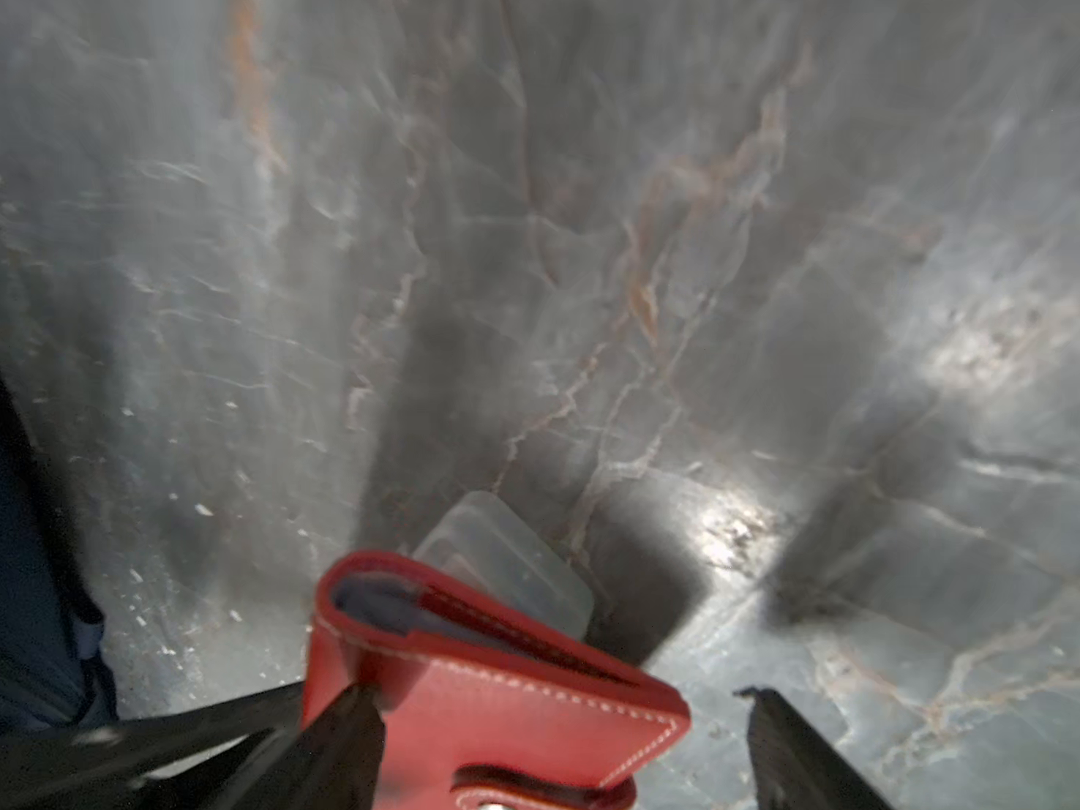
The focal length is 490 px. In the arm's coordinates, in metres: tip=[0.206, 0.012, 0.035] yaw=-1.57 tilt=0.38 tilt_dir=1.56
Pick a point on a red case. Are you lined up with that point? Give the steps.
Red case: pixel (536, 732)
Spot straight below the gripper: (575, 710)
Offset right in the picture ≈ -0.006 m
Offset up in the picture ≈ -0.003 m
Picture right, in the arm's axes = (cos(yaw), sin(yaw)) = (cos(-1.57), sin(-1.57)) = (0.001, -1.000)
Picture up, in the arm's axes = (-sin(yaw), cos(yaw)) = (1.000, 0.001)
Move = offset right · picture right + offset up · picture up = -0.006 · (0.001, -1.000) + (-0.003) · (1.000, 0.001) = (-0.003, 0.006) m
New position = tip + move = (0.206, 0.012) + (-0.003, 0.006) = (0.203, 0.018) m
Length of the move = √((-0.003)² + 0.006²) = 0.007 m
Lined up (within 0.02 m)? 0.007 < 0.02, so yes
